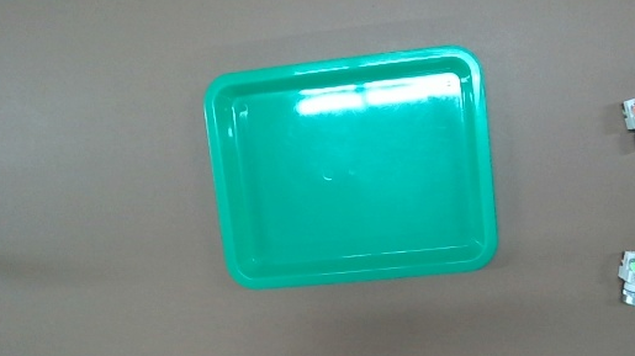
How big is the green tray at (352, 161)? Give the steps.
Actual span ≈ 32.9 cm
Edges: (215, 184), (489, 155)
Span in the image = √((489 - 215)² + (184 - 155)²) = 276 px
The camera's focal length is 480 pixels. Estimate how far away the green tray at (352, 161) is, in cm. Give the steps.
Depth = focal length · actual span / span in the image = 480 · 32.9 / 276 = 57.2 cm
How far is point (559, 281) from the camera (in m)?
0.592
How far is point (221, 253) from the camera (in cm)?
61.8
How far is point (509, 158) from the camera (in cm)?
58.0
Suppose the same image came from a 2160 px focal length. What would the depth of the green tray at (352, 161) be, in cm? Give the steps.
Depth = focal length · actual span / span in the image = 2160 · 32.9 / 276 = 257.5 cm
